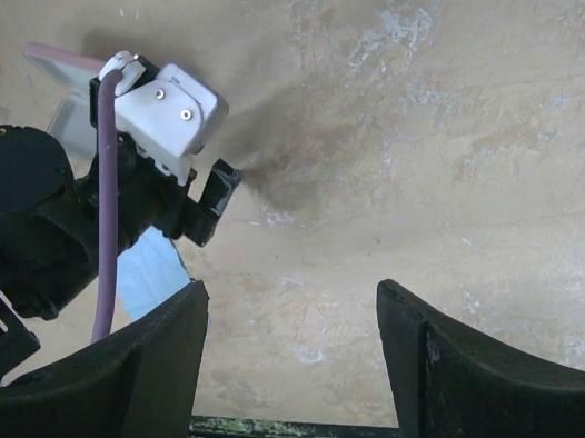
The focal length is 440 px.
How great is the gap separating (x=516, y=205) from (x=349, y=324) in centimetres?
18.0

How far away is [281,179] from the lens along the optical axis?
1.331ft

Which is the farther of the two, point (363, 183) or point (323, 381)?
point (323, 381)

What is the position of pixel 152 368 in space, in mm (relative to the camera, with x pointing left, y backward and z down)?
(30, -93, 32)

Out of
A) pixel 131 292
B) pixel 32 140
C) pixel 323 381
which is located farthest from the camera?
pixel 131 292

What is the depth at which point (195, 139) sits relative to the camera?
261 millimetres

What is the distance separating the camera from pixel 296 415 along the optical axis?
47.1 cm

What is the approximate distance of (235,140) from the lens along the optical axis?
420mm

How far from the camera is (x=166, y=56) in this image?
43.5cm

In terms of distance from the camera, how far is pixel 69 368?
0.072 meters

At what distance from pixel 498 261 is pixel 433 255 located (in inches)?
1.93

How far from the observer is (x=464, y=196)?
33.3 centimetres

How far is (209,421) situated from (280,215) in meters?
0.309

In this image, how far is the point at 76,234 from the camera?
9.35 inches

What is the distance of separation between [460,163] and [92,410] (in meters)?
0.314

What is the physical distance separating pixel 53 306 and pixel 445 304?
0.291 m

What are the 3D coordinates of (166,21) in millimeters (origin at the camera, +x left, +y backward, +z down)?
(122, -424, -190)

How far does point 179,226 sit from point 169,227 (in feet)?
0.035

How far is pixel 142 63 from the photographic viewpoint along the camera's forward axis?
0.254 m

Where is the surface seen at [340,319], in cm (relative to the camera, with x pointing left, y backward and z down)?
(-4.6, -41.3, 9.6)

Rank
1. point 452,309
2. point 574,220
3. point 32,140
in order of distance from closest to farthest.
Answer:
1. point 32,140
2. point 574,220
3. point 452,309

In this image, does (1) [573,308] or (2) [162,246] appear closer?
(1) [573,308]

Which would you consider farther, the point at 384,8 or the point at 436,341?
the point at 384,8
